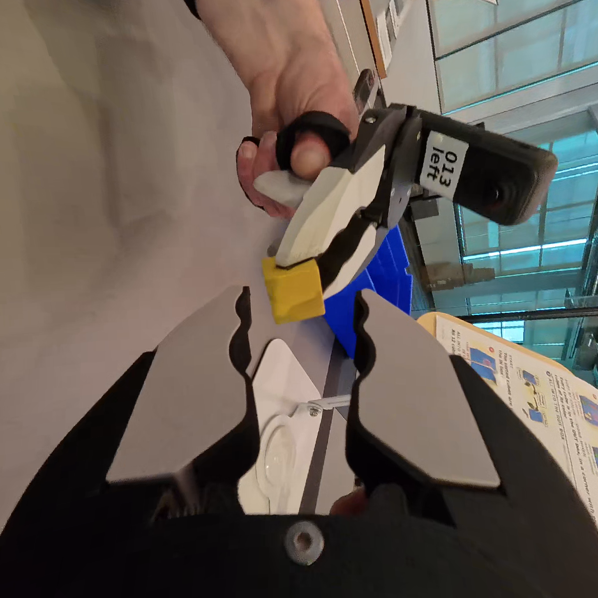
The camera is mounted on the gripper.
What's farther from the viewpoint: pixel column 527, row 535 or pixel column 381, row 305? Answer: pixel column 381, row 305
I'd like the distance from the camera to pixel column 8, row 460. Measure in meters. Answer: about 0.167 m
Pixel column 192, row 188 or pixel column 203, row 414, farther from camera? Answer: pixel column 192, row 188
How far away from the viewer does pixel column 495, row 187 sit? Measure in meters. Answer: about 0.204 m
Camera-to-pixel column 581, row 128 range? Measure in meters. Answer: about 4.298 m
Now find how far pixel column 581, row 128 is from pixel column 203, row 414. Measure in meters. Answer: about 6.018 m
